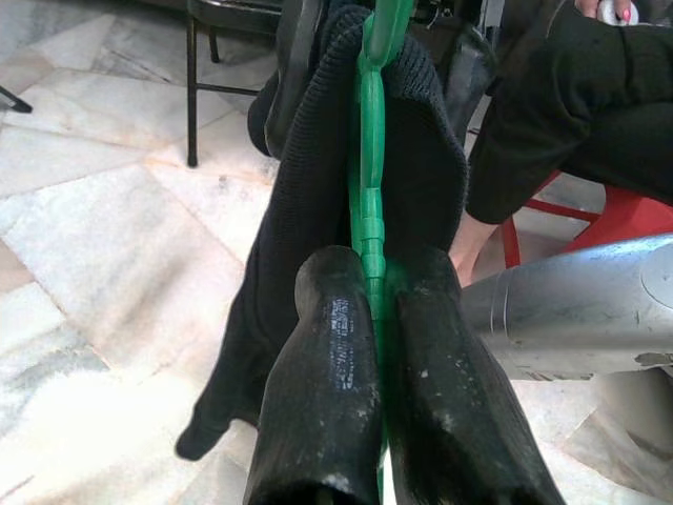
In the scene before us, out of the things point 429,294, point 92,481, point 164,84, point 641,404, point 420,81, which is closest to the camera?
point 429,294

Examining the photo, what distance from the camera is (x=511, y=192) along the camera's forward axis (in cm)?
66.4

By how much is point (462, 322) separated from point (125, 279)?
0.884 metres

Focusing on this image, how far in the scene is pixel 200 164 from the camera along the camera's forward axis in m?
1.023

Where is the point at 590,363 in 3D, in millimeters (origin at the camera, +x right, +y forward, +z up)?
(176, 287, -74)

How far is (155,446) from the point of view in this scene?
0.707 m

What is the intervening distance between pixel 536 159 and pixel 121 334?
2.526 ft

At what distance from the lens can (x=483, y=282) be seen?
355 millimetres

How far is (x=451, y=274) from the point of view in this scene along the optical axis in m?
0.083

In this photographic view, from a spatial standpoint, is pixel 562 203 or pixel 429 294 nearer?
pixel 429 294

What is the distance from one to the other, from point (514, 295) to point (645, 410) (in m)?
0.896

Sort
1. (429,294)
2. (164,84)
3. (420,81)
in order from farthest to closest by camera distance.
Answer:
(164,84) > (420,81) > (429,294)

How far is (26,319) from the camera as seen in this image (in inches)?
29.79

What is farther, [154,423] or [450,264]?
[154,423]

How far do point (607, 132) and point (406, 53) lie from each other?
0.626 m

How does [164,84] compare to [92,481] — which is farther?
[164,84]

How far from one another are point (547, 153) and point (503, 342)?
0.400 metres

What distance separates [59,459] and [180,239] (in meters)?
0.444

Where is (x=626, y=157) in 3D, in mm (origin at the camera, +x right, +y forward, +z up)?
(420, 599, 142)

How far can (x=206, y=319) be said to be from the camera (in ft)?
2.737

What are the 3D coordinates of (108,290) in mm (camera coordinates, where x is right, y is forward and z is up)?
(-440, 814, -68)

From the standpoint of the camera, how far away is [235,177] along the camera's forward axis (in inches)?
40.39

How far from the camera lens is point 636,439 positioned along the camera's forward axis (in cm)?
89.8
